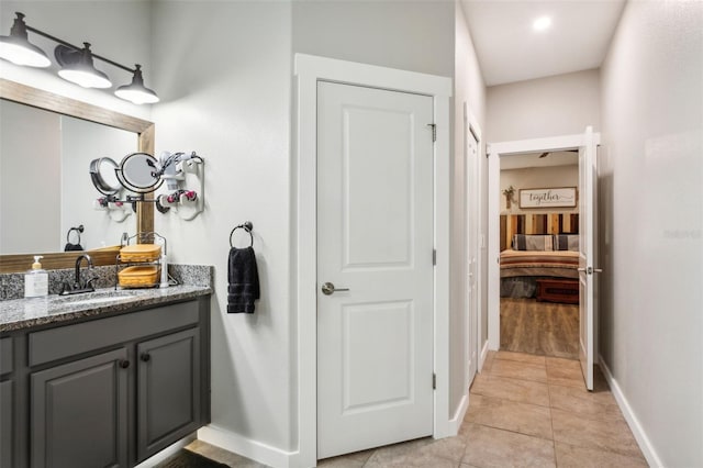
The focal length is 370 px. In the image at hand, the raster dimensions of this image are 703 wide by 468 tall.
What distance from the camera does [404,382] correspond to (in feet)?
7.13

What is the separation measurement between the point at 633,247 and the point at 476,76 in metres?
1.85

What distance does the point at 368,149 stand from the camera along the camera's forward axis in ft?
6.82

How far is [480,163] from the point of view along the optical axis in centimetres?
351

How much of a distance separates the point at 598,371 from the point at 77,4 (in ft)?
15.7

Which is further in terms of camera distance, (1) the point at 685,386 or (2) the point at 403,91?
(2) the point at 403,91

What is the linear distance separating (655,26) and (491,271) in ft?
8.09

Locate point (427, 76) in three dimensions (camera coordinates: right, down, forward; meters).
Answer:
(0.45, -0.93, 2.17)

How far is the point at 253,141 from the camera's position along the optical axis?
2039 mm

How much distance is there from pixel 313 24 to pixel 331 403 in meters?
2.04

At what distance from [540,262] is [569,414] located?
444 centimetres

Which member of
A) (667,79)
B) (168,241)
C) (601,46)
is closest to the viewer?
(667,79)

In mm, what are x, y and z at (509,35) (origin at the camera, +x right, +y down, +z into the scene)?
(1282, -1612, 3008)

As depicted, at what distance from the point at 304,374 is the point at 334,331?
0.88ft

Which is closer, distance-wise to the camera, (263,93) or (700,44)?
(700,44)

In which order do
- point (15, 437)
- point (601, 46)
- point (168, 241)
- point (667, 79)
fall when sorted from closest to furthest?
point (15, 437), point (667, 79), point (168, 241), point (601, 46)

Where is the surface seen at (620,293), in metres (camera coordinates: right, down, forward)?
(2.02, 0.45, 2.79)

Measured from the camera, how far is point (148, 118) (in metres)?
2.39

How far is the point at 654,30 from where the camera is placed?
6.71ft

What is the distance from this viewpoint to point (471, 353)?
3082 millimetres

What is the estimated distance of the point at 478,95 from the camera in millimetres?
3400

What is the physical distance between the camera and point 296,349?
1.96 meters
